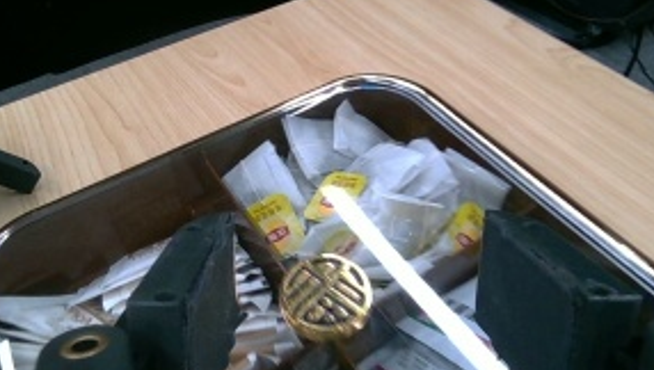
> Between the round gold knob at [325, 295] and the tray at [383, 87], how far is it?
15.7 centimetres.
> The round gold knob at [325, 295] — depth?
17.7 centimetres.
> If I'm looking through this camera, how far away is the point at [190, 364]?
6.9 centimetres.
